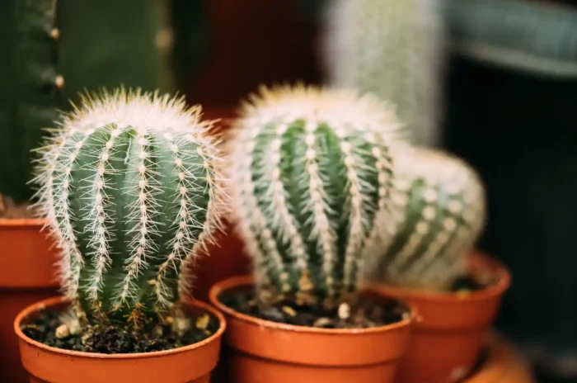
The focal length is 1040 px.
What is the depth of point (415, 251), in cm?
38.5
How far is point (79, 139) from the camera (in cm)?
29.1
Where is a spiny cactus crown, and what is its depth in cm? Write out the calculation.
Pixel: (129, 201)
Edges: (119, 319), (138, 91)
Apparent size = √((138 − 119)² + (319 − 91)²) = 229 px
True size ≈ 6.4 cm
Distance from the camera = focal length × true size ÷ apparent size = 1040 × 6.4 ÷ 229 = 29.1 cm
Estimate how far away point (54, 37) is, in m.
0.33
